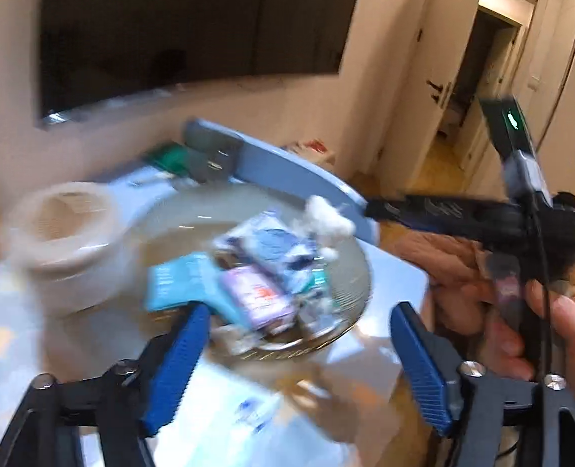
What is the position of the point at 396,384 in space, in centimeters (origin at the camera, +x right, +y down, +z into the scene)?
(12.1, 17.0, 30.0)

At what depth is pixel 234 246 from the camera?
35.8 centimetres

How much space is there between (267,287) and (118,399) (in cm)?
24.6

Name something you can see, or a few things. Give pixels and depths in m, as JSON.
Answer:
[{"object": "round ribbed tray", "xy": [350, 251], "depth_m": 0.372}, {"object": "white plush toy", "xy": [325, 223], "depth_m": 0.366}, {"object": "lilac packet", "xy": [252, 296], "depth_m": 0.299}, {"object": "white cylindrical jar", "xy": [64, 236], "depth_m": 0.107}, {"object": "blue-white patterned cloth", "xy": [270, 241], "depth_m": 0.331}]

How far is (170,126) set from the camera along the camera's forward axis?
596mm

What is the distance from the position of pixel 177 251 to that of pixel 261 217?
0.115 m

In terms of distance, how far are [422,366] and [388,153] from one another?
241.0cm

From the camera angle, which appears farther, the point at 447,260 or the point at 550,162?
the point at 550,162

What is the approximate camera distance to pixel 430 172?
3.038 metres

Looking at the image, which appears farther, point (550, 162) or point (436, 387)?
point (550, 162)

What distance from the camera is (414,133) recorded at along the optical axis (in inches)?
69.93

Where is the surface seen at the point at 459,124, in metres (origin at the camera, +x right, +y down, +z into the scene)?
(2.441, -1.537, 3.698)

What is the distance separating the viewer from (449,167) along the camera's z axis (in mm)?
3355

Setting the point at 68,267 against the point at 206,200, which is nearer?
the point at 68,267

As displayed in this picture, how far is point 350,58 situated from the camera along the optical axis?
49.09 inches

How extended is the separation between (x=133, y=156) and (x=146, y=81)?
20.7cm

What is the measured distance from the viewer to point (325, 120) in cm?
138.1

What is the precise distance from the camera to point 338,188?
1.591ft
